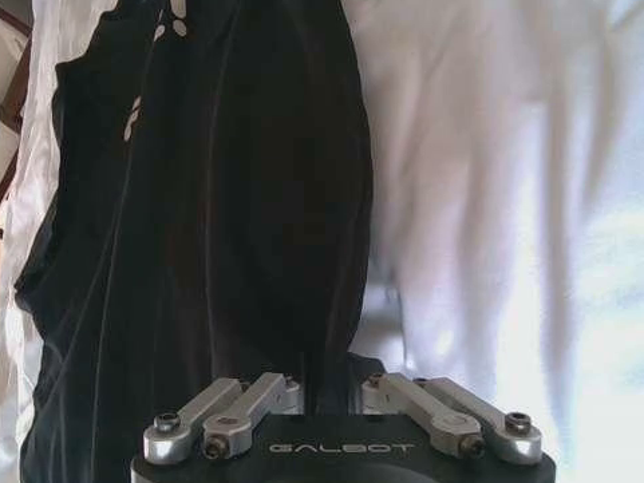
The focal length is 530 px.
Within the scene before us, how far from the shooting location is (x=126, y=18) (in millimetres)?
596

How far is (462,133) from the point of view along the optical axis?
225 millimetres

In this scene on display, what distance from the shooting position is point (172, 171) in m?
0.384

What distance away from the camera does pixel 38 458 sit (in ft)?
1.369

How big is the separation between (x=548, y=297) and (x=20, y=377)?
54.9 centimetres

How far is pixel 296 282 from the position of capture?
26.0 cm

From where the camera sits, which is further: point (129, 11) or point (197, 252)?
point (129, 11)

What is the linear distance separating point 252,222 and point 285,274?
41 mm

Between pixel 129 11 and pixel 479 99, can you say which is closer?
pixel 479 99

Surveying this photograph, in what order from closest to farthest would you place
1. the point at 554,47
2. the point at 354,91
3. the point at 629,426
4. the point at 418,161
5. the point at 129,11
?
the point at 629,426 → the point at 554,47 → the point at 418,161 → the point at 354,91 → the point at 129,11

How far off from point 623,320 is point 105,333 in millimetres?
317

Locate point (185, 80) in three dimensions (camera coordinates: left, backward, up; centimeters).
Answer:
(10.9, -41.6, 12.9)

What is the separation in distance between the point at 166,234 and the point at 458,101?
22.4 cm

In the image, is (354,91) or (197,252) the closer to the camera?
(354,91)

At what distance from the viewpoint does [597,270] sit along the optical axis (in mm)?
178

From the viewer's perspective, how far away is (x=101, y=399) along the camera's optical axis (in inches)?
13.70

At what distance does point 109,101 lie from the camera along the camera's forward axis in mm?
567

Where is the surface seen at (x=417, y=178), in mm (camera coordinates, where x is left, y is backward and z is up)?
(-42, -235, 28)

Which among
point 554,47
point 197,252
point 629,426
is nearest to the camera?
point 629,426

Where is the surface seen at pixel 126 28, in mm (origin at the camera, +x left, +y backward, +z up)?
(222, -586, 242)

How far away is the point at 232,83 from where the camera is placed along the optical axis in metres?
0.329

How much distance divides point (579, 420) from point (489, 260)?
63 millimetres

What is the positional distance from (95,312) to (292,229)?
0.743 ft
